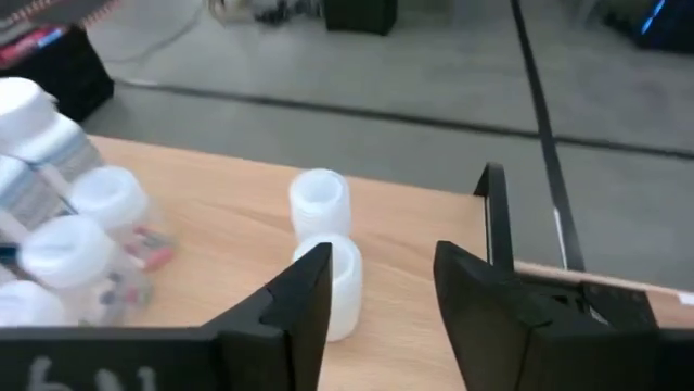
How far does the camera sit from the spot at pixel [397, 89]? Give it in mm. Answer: That's 2134 mm.
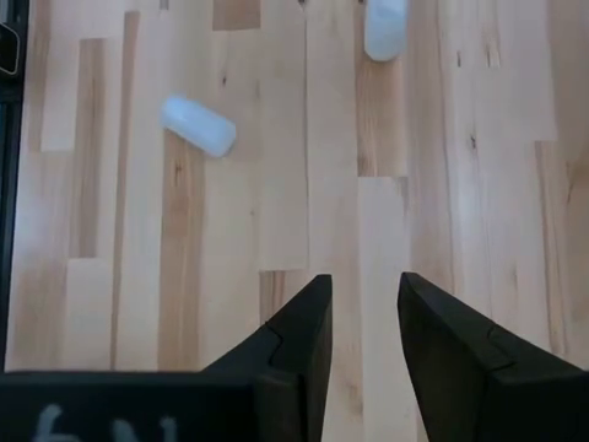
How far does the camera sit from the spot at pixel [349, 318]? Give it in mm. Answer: That's 335 mm.
